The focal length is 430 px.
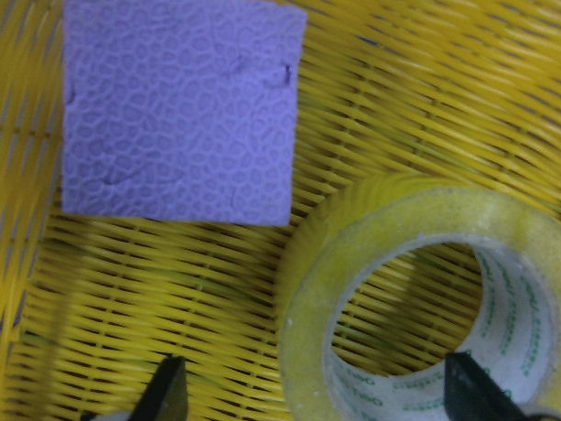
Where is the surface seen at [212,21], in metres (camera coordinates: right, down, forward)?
(-0.018, -0.049, 0.111)

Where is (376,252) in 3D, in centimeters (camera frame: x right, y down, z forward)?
(3.0, 1.3, 13.5)

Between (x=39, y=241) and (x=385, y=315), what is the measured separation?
15.4cm

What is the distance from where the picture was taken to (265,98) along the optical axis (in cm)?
11.6

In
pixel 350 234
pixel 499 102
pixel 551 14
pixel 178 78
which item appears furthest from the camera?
pixel 499 102

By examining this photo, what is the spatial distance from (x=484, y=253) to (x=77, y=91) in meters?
0.161

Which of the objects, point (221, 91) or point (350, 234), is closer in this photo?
point (221, 91)

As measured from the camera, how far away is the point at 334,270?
13.5 cm

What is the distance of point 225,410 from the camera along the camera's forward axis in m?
0.198

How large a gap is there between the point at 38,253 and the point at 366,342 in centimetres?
15.0

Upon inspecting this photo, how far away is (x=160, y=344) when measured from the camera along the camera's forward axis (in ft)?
0.623

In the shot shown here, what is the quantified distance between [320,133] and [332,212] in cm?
3.9

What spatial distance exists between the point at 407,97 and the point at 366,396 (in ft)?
0.411

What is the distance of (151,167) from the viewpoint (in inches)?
4.50

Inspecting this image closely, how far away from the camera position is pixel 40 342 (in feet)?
0.610

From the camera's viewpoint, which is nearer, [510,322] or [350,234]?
[350,234]

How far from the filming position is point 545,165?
18.5 centimetres

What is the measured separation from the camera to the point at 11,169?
0.159 m

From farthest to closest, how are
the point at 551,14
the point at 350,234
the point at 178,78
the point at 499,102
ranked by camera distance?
the point at 499,102 > the point at 551,14 > the point at 350,234 > the point at 178,78

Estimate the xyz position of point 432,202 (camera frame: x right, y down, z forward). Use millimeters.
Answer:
(48, -2, 133)

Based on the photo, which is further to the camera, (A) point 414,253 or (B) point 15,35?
(A) point 414,253

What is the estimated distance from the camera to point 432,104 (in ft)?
0.586

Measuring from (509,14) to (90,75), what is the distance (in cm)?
14.9
